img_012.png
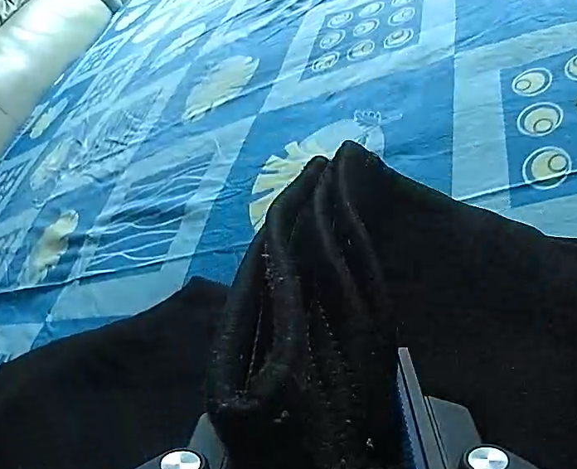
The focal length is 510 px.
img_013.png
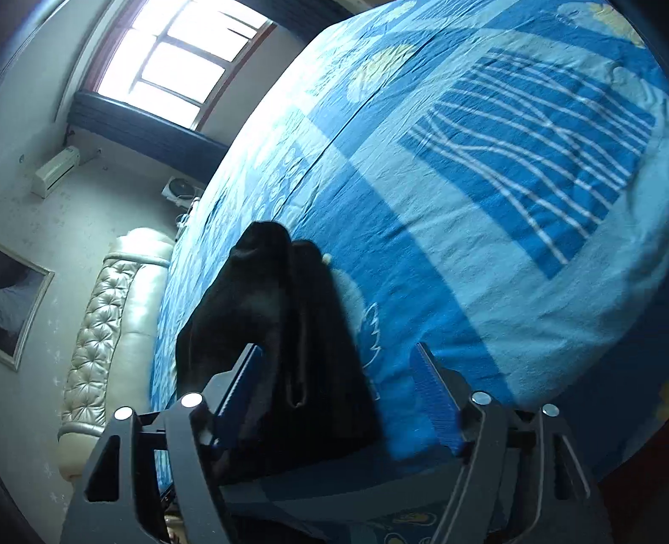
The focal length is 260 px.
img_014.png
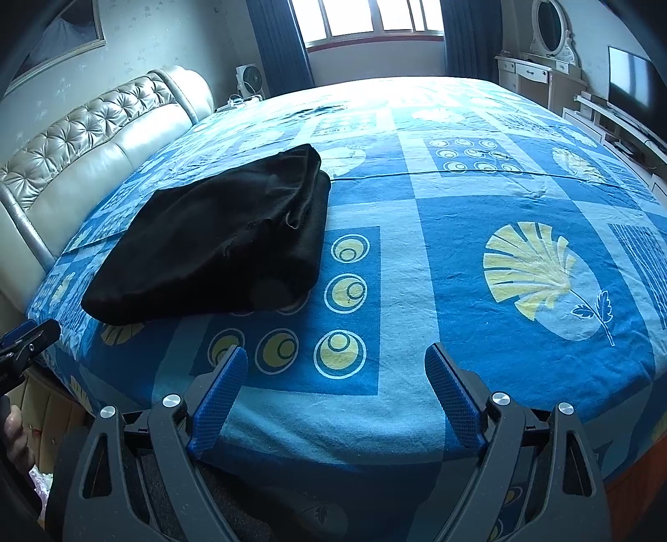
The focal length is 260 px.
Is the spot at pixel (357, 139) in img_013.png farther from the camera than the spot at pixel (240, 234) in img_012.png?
No.
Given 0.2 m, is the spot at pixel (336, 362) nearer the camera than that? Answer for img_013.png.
Yes.
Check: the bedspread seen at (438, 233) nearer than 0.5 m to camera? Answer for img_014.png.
Yes.
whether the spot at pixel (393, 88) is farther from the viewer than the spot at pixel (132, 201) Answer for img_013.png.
No.
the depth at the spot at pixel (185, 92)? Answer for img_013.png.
Around 2.128 m.
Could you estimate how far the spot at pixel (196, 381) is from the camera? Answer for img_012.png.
Around 0.314 m.
